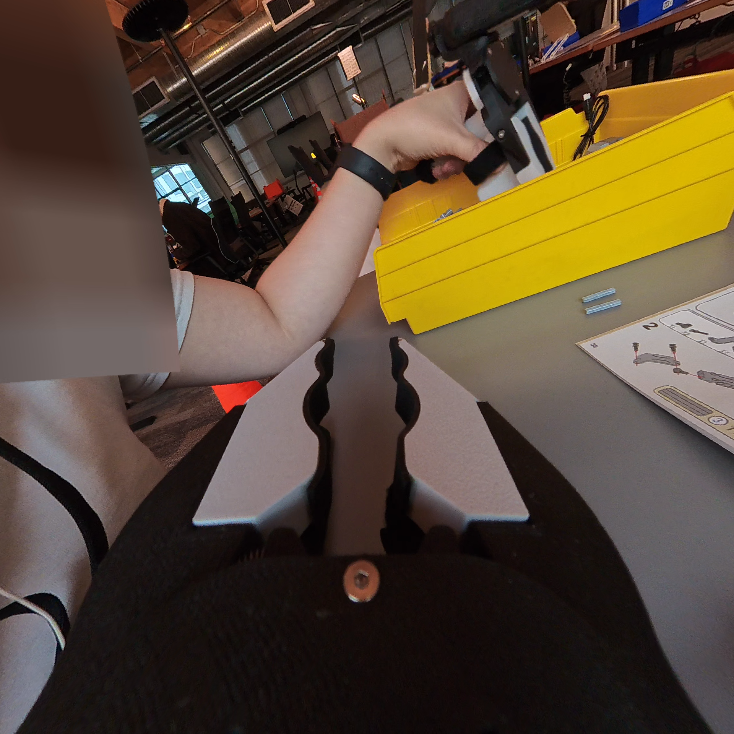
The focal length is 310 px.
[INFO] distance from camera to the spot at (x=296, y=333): 35.2 cm
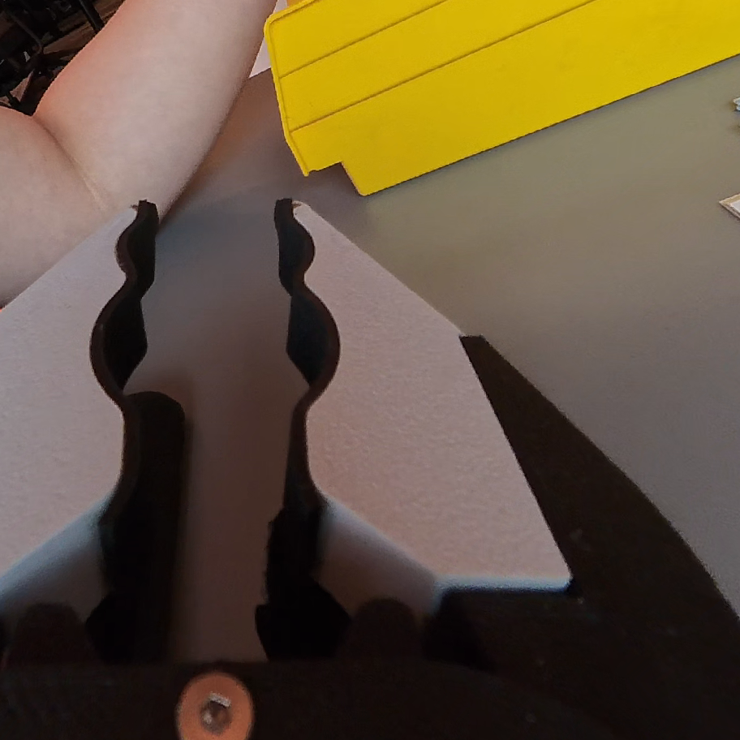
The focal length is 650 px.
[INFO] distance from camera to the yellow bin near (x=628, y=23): 26.5 cm
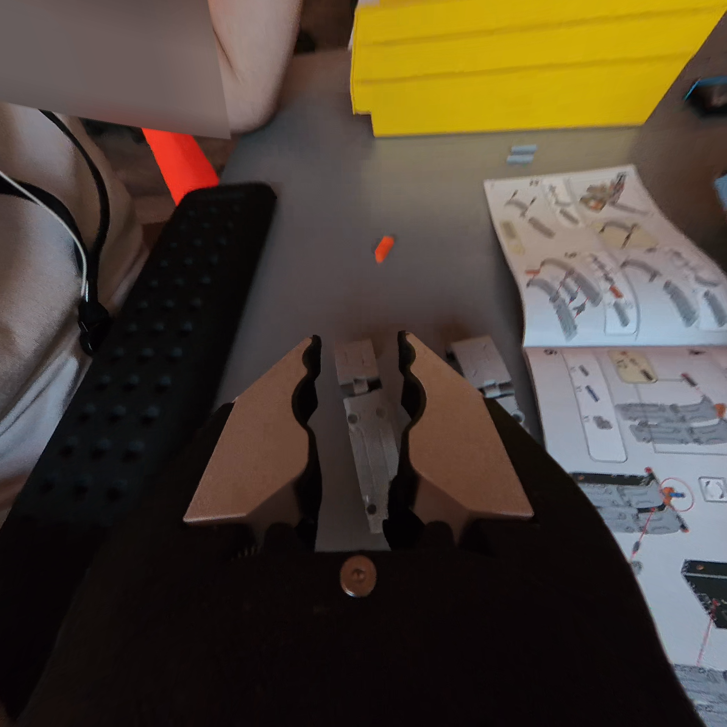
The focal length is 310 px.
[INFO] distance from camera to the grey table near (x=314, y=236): 28.1 cm
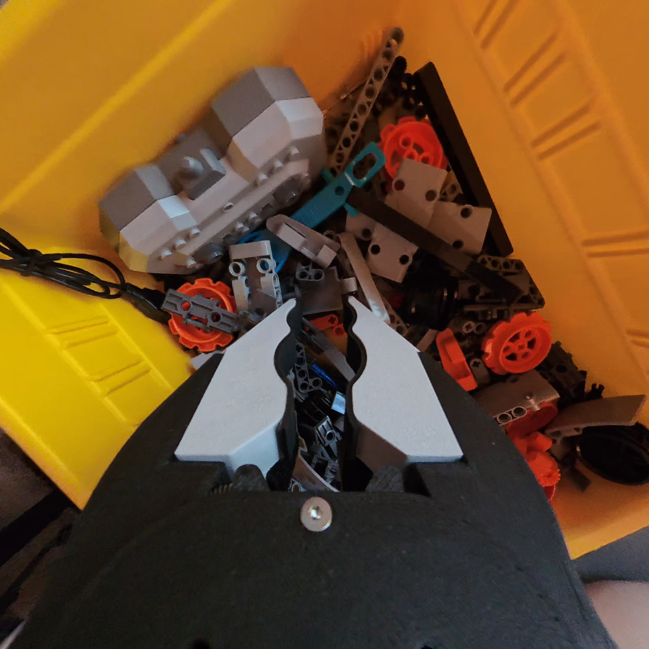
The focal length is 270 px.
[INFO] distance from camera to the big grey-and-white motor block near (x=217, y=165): 10.3 cm
